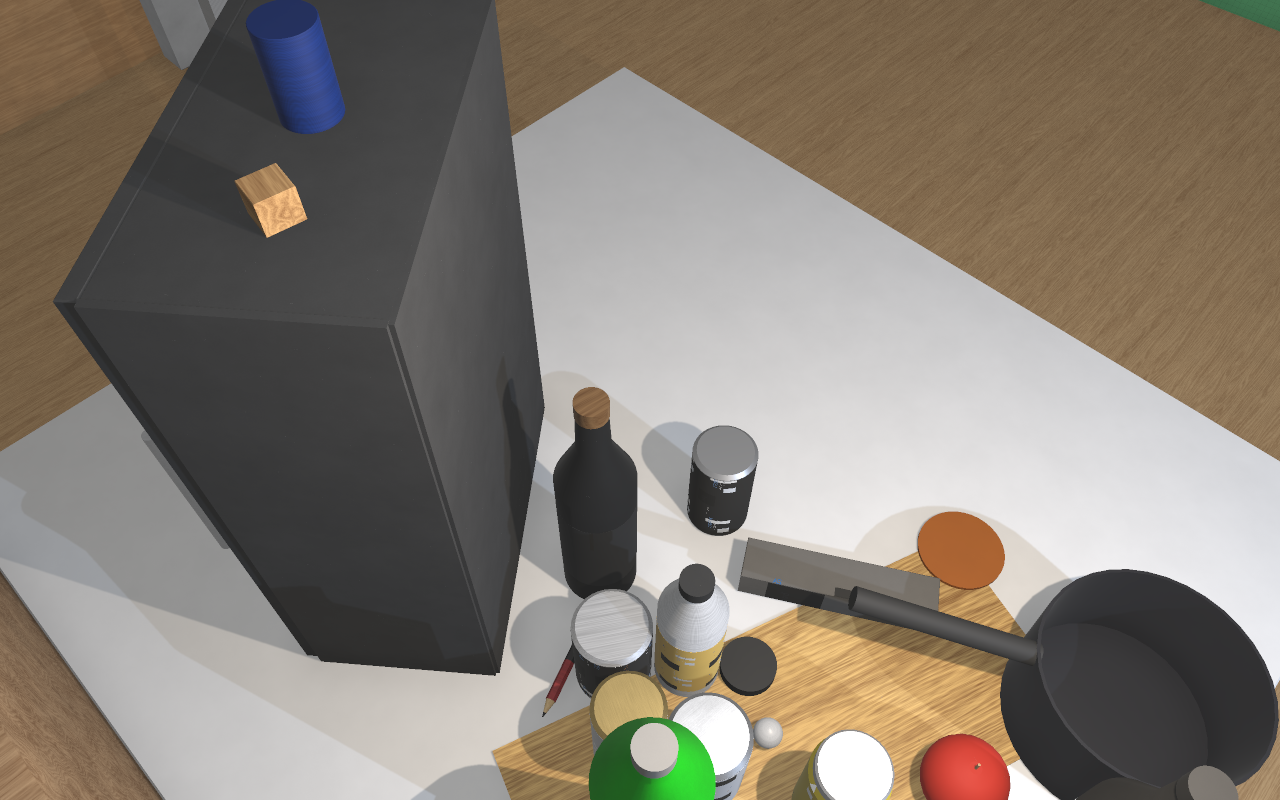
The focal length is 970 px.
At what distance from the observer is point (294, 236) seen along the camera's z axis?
56.8 cm

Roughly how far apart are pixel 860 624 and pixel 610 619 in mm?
278

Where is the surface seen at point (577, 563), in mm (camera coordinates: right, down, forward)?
(-60, 158, 940)

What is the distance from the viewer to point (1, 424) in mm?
1898

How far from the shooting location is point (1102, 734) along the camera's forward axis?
3.017 feet

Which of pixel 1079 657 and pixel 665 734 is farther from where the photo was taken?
pixel 1079 657

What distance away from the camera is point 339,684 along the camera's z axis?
0.949m

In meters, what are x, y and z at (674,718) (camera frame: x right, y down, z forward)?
(0.029, 0.269, 0.819)

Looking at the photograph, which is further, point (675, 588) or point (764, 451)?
point (764, 451)

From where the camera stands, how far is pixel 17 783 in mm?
593

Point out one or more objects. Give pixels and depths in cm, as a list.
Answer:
- bottle (596,502): 84.4 cm
- ball (768,733): 89.5 cm

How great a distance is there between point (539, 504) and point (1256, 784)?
4.144 feet

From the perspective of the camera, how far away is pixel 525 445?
1.019 meters

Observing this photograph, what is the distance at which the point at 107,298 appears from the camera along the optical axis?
539mm

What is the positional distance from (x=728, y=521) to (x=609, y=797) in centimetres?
41.3

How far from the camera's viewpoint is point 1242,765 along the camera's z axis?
829 millimetres

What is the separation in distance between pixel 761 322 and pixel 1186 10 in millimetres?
2314

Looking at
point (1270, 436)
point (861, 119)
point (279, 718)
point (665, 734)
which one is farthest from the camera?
point (861, 119)
